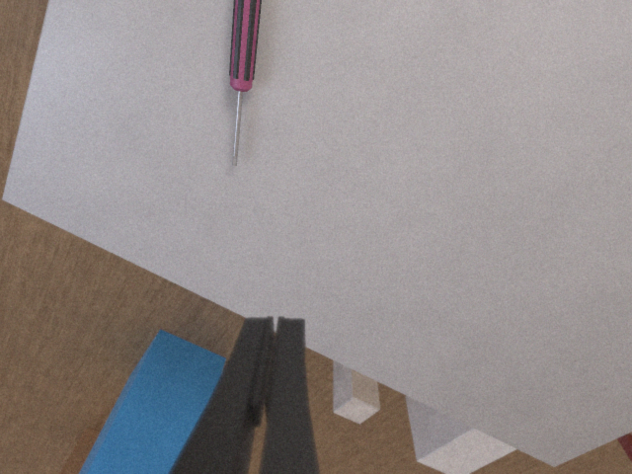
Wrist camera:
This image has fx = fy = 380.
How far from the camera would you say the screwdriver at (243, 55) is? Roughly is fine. 30 centimeters
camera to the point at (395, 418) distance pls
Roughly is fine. 207 centimeters
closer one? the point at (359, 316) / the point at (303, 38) the point at (303, 38)
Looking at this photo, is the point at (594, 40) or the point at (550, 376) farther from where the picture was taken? the point at (550, 376)
